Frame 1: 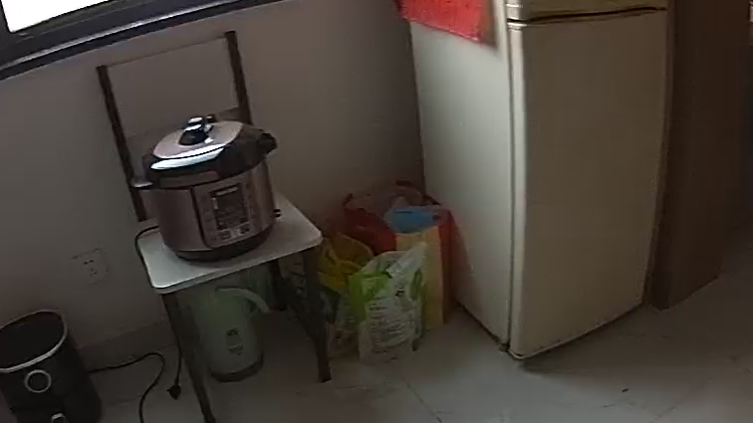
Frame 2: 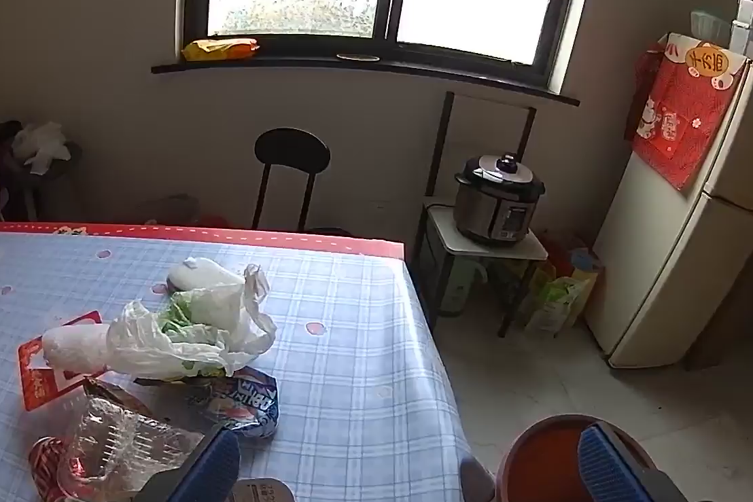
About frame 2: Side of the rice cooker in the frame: right.
